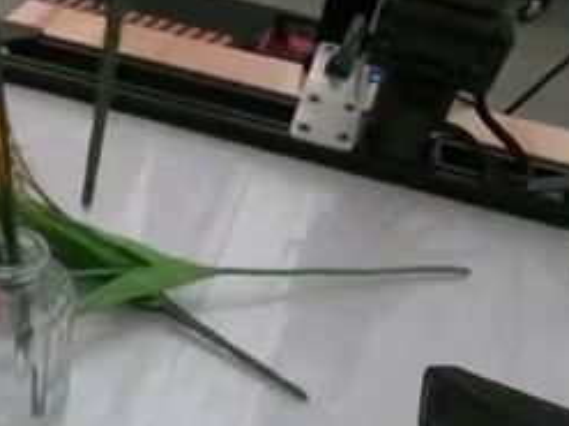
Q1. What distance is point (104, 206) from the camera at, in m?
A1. Point (104, 206) sits about 0.507m away.

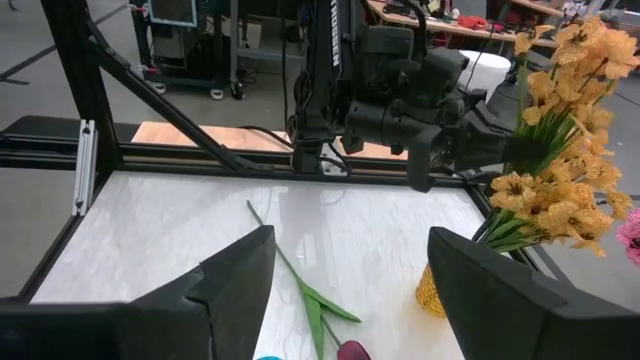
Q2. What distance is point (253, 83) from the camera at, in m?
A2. Point (253, 83) sits about 2.916m away.

